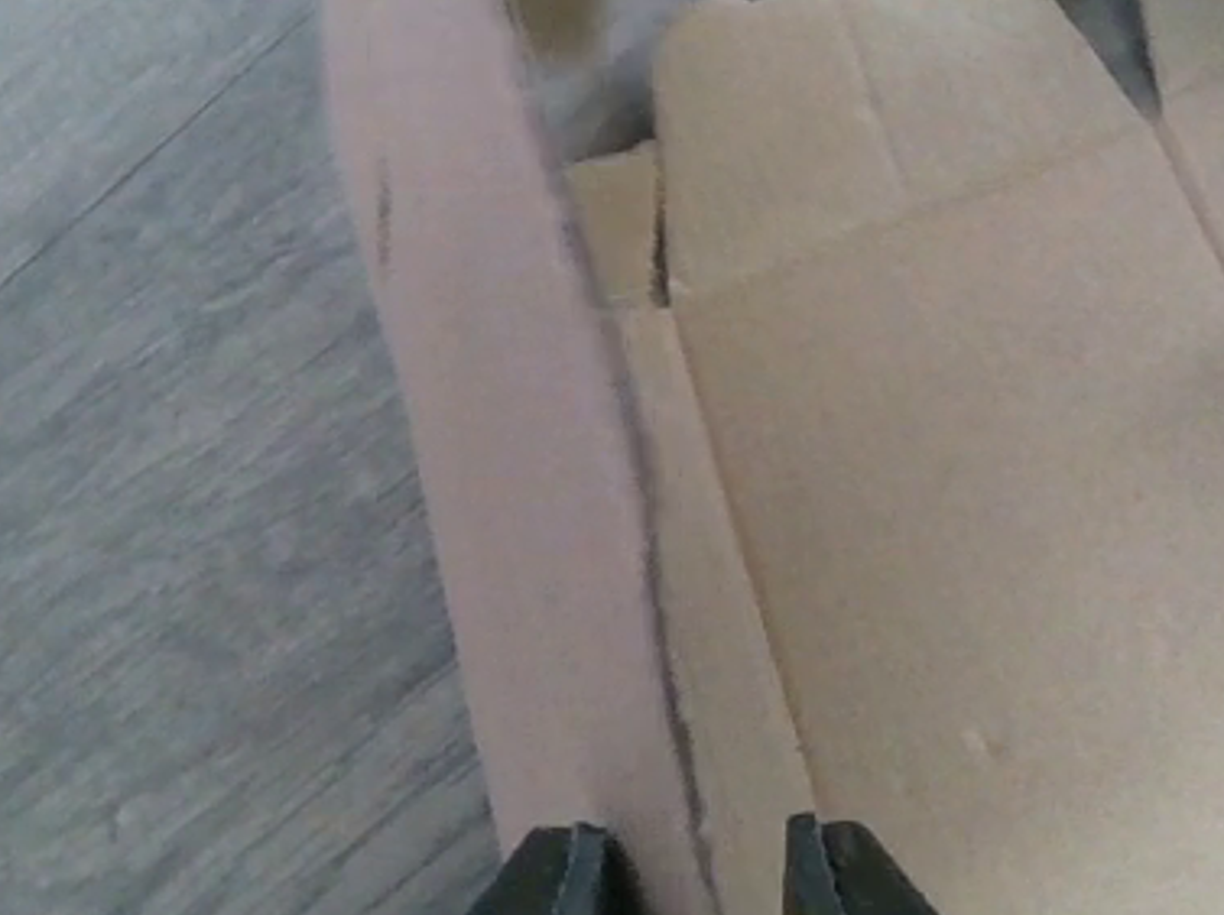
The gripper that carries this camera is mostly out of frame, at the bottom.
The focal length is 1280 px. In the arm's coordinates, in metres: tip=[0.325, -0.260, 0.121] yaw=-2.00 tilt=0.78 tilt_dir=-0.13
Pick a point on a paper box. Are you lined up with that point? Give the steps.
Paper box: at (978, 459)
Where the gripper would land, going straight down: (699, 899)
Offset right in the image ~ 0.016 m
Offset up in the image ~ 0.063 m
Image right, in the arm's axes = (cos(yaw), sin(yaw)) = (cos(-2.00), sin(-2.00)) = (-0.416, -0.909)
Image up, in the arm's axes = (-sin(yaw), cos(yaw)) = (0.909, -0.416)
Move = offset right * image right + offset up * image up = 0.016 * (-0.416, -0.909) + 0.063 * (0.909, -0.416) = (0.051, -0.041) m
New position = tip + move = (0.325, -0.260) + (0.051, -0.041) = (0.376, -0.301) m
Length of the move = sqrt(0.051**2 + (-0.041)**2) = 0.065 m
Lined up (within 0.02 m)? 0.065 >= 0.02, so no
